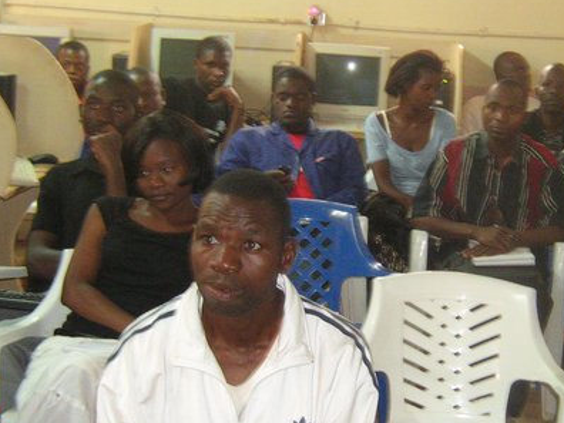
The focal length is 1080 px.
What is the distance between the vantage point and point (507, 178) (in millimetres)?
3310

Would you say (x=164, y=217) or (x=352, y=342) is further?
(x=164, y=217)

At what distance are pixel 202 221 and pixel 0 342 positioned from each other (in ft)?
2.93

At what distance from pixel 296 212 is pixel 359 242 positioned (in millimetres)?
197

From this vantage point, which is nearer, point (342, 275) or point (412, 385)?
point (412, 385)

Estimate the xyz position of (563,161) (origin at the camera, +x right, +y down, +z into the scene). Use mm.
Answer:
(906, -164, 3434)

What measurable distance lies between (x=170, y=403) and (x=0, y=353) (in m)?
0.85

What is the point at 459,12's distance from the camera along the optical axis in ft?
22.3

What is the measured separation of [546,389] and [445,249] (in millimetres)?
604

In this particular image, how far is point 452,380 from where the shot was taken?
2391mm

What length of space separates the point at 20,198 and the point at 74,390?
7.10 ft

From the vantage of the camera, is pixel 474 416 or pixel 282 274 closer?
pixel 282 274

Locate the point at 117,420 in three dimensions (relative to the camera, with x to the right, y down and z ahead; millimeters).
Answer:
(-237, 303, 1574)

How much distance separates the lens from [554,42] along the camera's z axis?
675cm

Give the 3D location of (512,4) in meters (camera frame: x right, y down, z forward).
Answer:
(1.44, -1.29, 6.76)

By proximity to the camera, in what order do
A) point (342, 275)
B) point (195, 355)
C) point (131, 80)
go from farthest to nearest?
1. point (131, 80)
2. point (342, 275)
3. point (195, 355)

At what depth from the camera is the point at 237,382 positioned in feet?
5.25

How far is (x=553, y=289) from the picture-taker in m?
3.22

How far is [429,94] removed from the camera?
13.1 ft

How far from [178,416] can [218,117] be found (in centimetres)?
386

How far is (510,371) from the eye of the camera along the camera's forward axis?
2.35 meters

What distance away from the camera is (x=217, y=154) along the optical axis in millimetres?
5067

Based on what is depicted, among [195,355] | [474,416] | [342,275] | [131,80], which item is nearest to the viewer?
[195,355]
